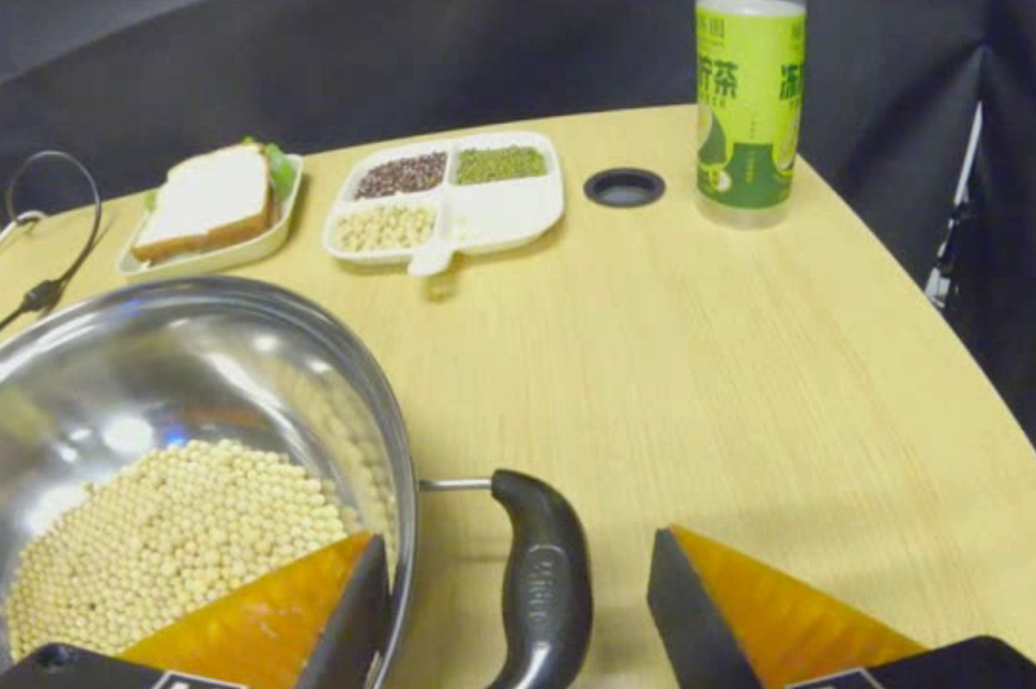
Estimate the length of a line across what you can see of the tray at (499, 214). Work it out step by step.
Physical size ~ 16.3 cm
Edges: (325, 223), (563, 189)
Size in pixels = sqrt((563 - 325)**2 + (223 - 189)**2) = 240 px
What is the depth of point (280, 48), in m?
0.577
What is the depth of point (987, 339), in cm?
65.2
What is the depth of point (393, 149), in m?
0.479
